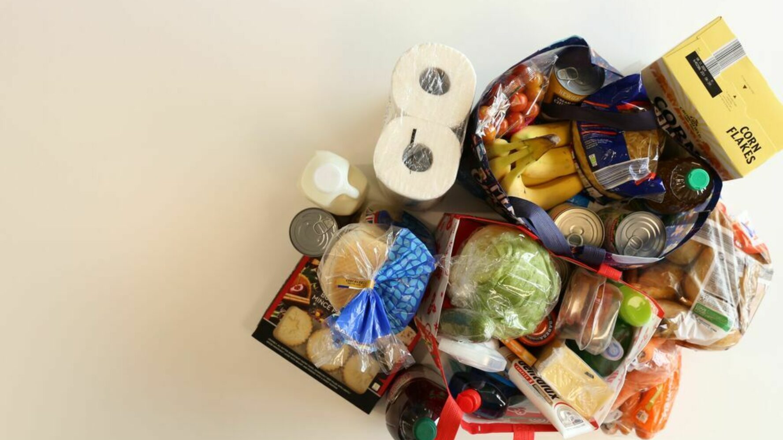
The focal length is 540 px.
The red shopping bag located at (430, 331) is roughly 35.1 centimetres across.
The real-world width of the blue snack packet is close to 12.7 centimetres.
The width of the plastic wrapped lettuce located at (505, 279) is 14.6 centimetres.
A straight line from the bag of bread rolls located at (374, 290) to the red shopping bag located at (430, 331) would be 12.2 centimetres long.
